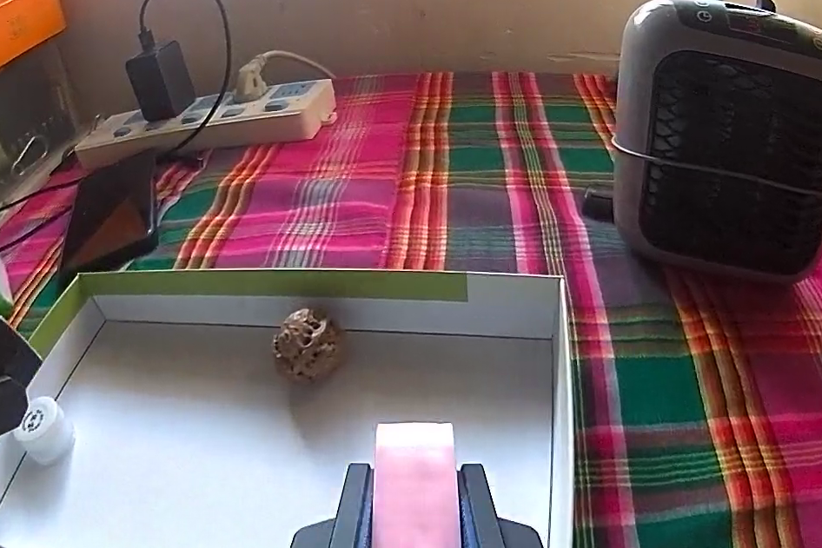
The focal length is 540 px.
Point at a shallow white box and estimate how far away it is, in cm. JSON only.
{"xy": [183, 491], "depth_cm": 19.1}
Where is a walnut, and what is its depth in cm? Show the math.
Location: (308, 346)
Opposite edges: (308, 308), (308, 381)
Size in pixels = 381 − 308 = 73 px
Physical size ≈ 2.9 cm
Distance from the camera = focal length × physical size / size in pixels = 540 × 2.9 / 73 = 21.5 cm
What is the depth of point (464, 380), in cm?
21.3
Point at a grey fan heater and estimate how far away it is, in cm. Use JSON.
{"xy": [739, 106], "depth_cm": 17.4}
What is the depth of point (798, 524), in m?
0.151
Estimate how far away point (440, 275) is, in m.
0.208
